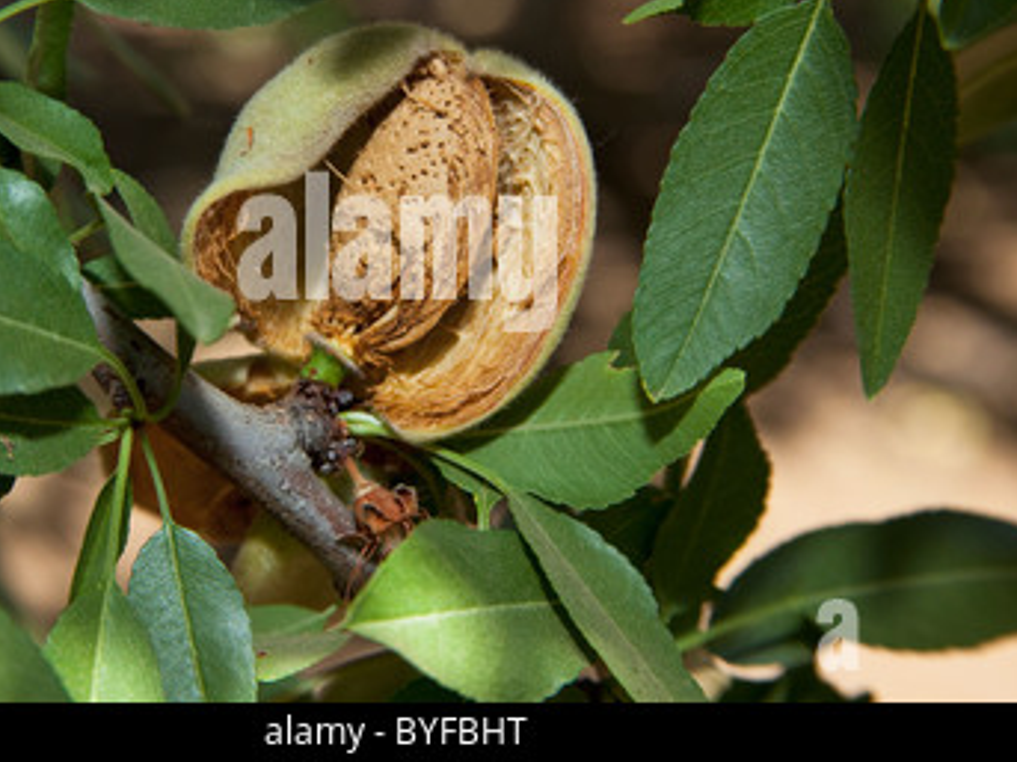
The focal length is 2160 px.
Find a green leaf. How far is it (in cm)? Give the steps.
Location: (745, 197)
Edges: (662, 398), (825, 1)
Apparent size = √((825 - 662)² + (398 - 1)²) = 429 px
Actual size ≈ 4.1 cm
Depth = focal length × actual size / apparent size = 2160 × 4.1 / 429 = 20.6 cm
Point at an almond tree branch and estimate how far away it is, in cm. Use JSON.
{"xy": [155, 372], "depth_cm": 20.9}
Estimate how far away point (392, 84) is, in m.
0.230
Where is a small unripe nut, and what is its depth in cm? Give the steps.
Location: (407, 220)
Edges: (286, 69), (532, 375)
Apparent size = √((532 - 286)² + (375 - 69)²) = 393 px
Actual size ≈ 4.3 cm
Depth = focal length × actual size / apparent size = 2160 × 4.3 / 393 = 23.6 cm
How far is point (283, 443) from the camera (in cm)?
22.0
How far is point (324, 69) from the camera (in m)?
0.227
